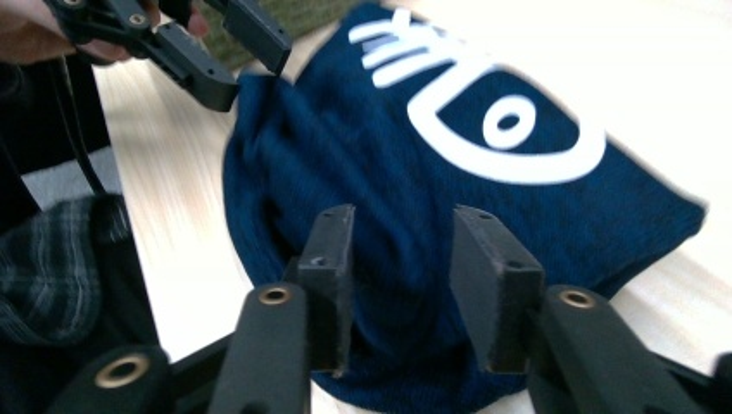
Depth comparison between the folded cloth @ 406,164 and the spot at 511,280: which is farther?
The folded cloth @ 406,164.
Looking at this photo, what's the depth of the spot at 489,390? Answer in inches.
Around 4.4 inches.
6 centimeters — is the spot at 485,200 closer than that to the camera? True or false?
False.
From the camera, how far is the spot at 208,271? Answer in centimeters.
Around 20.4 centimeters.
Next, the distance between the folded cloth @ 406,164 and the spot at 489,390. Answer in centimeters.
Around 8.6 centimeters.
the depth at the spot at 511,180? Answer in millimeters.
Around 145 millimeters.
